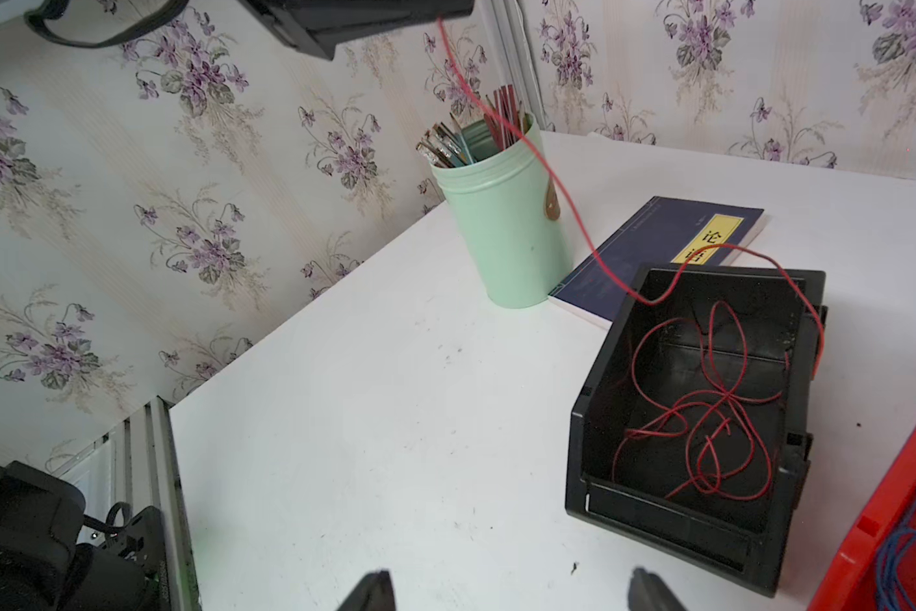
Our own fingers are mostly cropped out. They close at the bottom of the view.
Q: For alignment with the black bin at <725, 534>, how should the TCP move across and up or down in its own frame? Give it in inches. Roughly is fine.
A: right 5 inches / down 4 inches
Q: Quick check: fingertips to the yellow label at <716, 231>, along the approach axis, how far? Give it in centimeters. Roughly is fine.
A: approx. 38 centimeters
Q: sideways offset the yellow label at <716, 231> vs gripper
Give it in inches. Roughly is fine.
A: right 8 inches
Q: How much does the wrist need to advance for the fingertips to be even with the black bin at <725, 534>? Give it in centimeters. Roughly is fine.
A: approx. 11 centimeters
